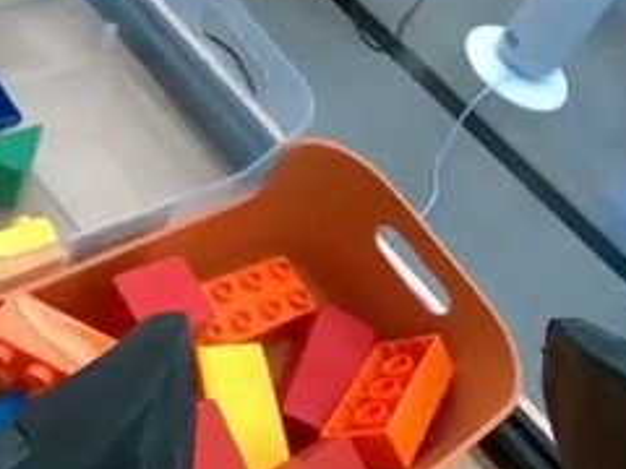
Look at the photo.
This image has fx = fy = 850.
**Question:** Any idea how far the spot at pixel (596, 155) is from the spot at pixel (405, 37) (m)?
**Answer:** 0.569 metres

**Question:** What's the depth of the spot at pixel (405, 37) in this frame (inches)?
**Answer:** 83.9 inches

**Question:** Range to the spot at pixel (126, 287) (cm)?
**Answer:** 31.1 centimetres

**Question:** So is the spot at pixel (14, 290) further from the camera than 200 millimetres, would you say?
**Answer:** yes

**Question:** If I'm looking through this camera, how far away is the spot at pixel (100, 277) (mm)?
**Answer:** 322 millimetres

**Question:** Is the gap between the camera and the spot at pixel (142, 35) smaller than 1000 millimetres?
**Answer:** yes

